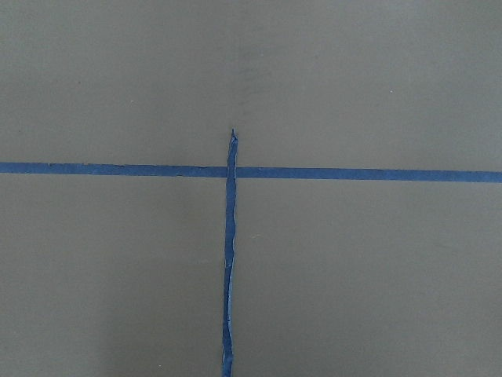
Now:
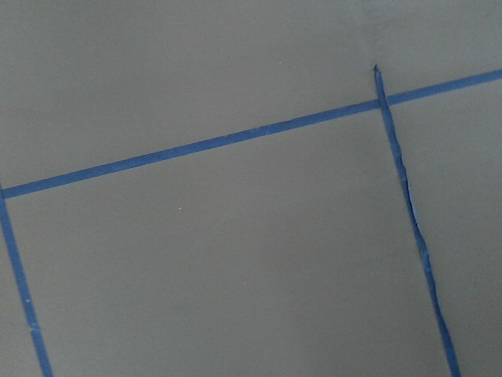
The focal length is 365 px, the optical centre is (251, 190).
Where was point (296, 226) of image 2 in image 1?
[93, 282]
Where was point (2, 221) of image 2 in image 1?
out of view
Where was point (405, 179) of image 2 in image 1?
[230, 265]
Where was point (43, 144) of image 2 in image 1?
out of view
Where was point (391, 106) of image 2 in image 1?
[238, 178]
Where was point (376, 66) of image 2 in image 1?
[233, 131]
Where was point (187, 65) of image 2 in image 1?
[34, 78]
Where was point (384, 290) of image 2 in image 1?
out of view
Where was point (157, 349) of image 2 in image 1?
out of view
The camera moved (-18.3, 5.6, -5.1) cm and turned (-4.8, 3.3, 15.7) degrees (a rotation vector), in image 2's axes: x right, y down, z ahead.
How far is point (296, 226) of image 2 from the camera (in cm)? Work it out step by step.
Same point in image 1: (93, 282)
Lens distortion: small
Corrected for the turn = (93, 282) rotated by (4.8, -3.3, -15.7) degrees = (99, 294)
Shift in x = 99 − 296 = -197 px
Pixels from centre = 99 − 251 = -152 px
Depth = (focal length × move right − pixels from centre × move ahead) ÷ shift = (365 × (-18.3) − (-152) × (-5.1)) ÷ (-197) = (-6679.5 − 775.2) ÷ (-197) = -7454.7 ÷ (-197) = 37.8 cm
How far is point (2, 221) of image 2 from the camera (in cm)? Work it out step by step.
Same point in image 1: out of view, so can't triangulate
Depth ≈ 36.4 cm
